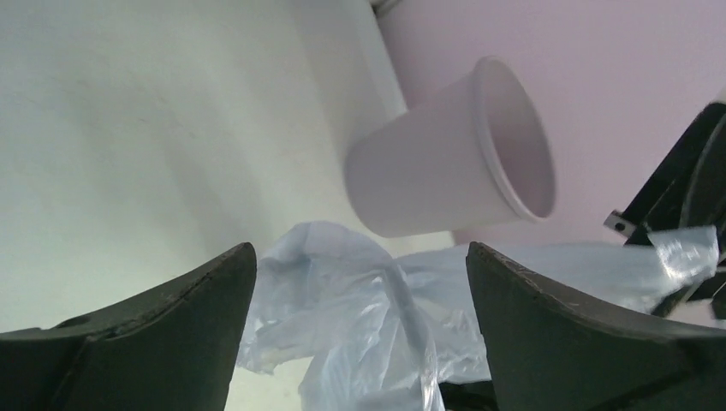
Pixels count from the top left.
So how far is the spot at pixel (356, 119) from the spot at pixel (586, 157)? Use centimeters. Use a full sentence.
The distance separating the spot at pixel (356, 119) and the spot at pixel (586, 157) is roughly 44.7 cm.
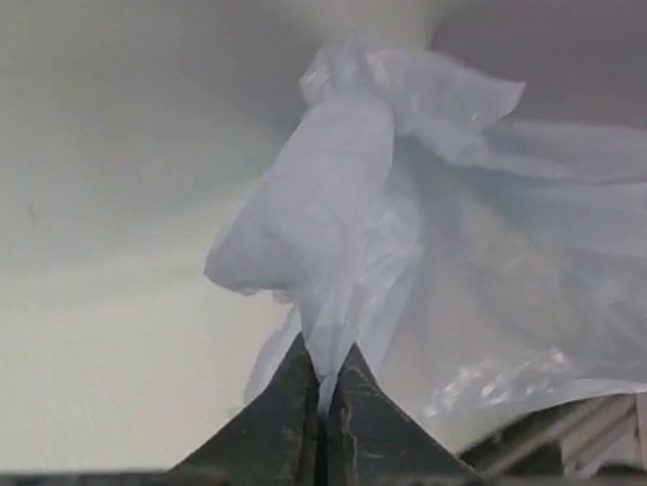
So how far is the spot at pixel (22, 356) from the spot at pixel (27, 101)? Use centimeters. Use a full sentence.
The distance separating the spot at pixel (22, 356) and the spot at pixel (27, 101) is roughly 13.1 cm.
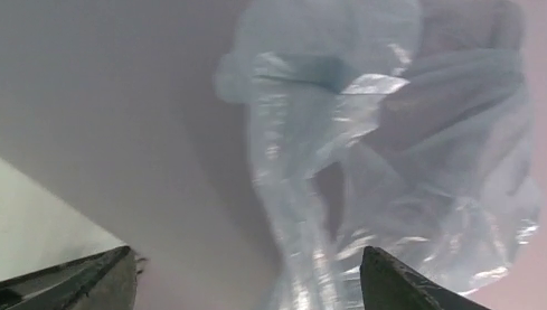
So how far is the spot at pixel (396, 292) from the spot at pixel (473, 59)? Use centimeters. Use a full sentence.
The distance separating the spot at pixel (396, 292) and the spot at pixel (473, 59) is roughly 12.5 cm.
